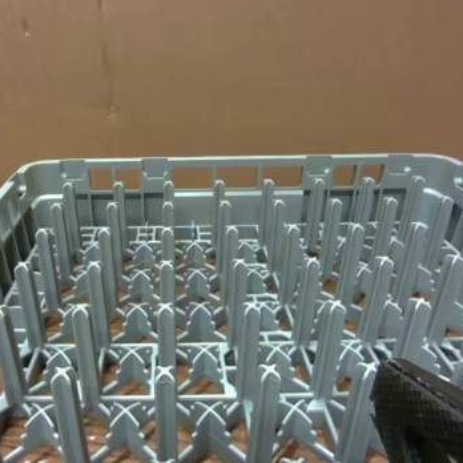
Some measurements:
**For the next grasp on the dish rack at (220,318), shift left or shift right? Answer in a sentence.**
To reach the dish rack at (220,318), the hand has to go right.

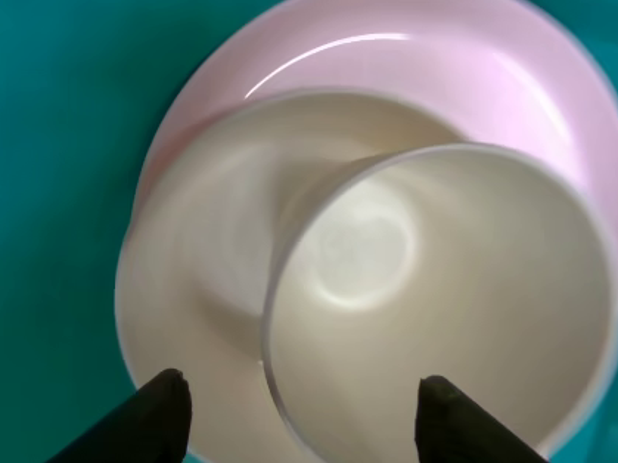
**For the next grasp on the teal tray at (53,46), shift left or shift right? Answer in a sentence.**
To reach the teal tray at (53,46), the hand has to go left.

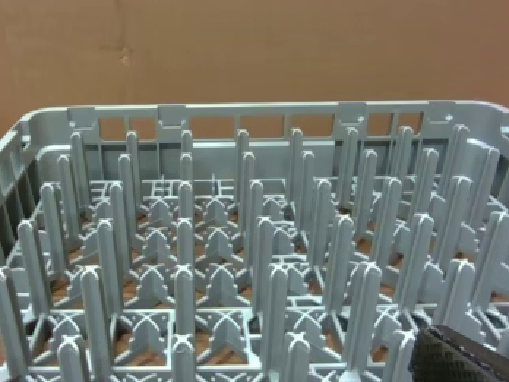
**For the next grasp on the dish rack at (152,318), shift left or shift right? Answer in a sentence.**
To reach the dish rack at (152,318), the hand has to go left.

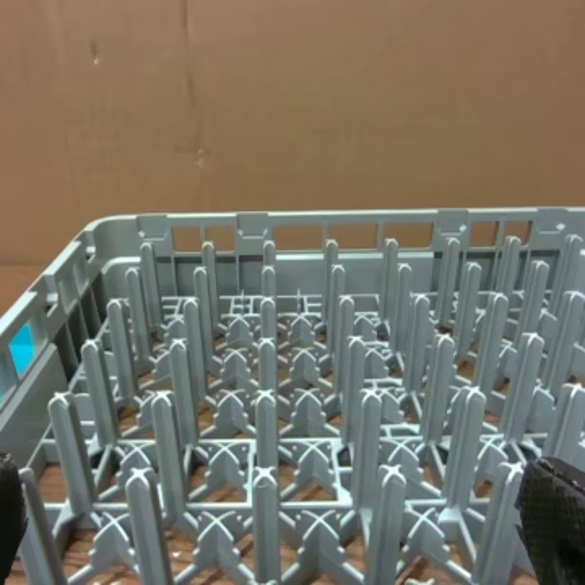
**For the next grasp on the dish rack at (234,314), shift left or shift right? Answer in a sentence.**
To reach the dish rack at (234,314), the hand has to go left.

